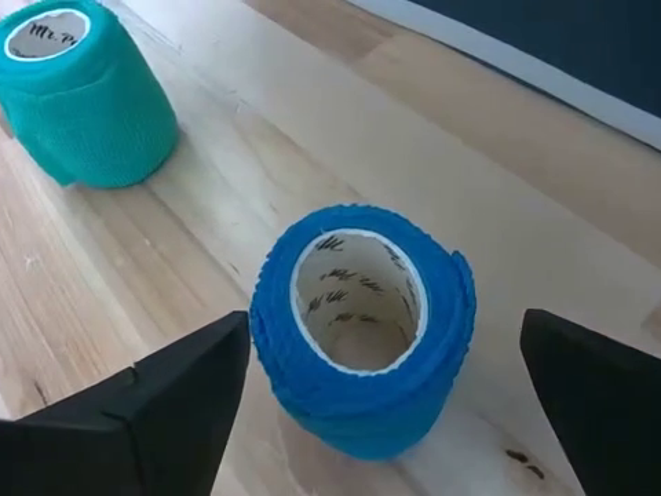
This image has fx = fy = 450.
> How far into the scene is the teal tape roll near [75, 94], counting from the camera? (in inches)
approx. 5.8 in
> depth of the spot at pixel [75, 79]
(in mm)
approx. 144 mm
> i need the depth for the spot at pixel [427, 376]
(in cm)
approx. 7.8 cm
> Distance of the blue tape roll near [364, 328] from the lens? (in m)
approx. 0.138 m
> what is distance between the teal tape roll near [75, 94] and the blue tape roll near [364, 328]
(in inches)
approx. 4.7 in
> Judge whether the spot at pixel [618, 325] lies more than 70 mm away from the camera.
yes
